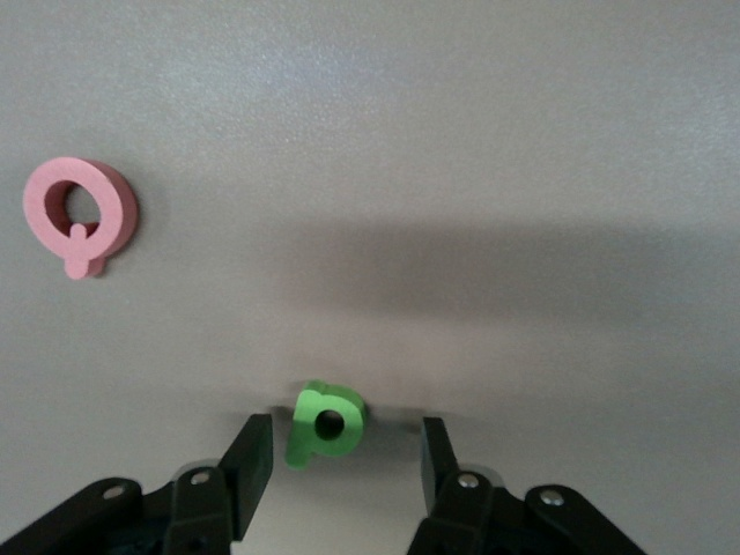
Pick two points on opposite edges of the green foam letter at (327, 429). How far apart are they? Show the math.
Real size ≈ 2.4 cm
Edges: (293, 422), (361, 436)
Size in pixels = √((361 - 293)² + (436 - 422)²) = 69 px
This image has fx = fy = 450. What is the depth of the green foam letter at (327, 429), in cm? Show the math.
Depth = focal length · real size / size in pixels = 450 · 2.4 / 69 = 15.7 cm
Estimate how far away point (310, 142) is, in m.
0.14
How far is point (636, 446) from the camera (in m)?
0.16
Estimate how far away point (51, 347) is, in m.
0.16
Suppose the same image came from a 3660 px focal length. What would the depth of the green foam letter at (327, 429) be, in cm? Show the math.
Depth = focal length · real size / size in pixels = 3660 · 2.4 / 69 = 127.3 cm
